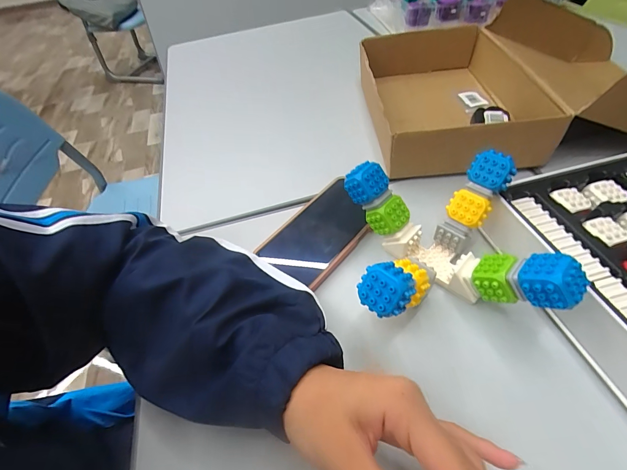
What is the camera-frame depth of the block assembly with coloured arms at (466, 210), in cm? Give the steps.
Edge pixels: (357, 284), (589, 284)
True span parallel to the image plane ≈ 21.4 cm
Span in the image = 589 − 357 = 232 px
Focal length ≈ 320 px
Distance = focal length × true span / span in the image = 320 × 21.4 / 232 = 29.5 cm
